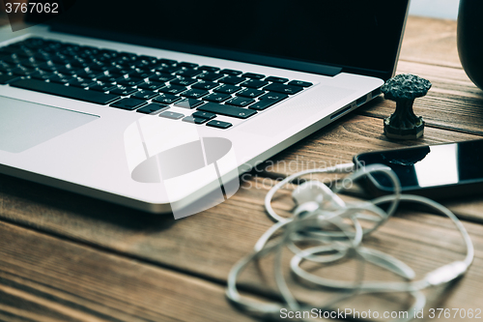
Question: Please report the distance between the lens and the laptop key at (65, 91). Report lengths in centimeters.
Answer: 52.1 cm

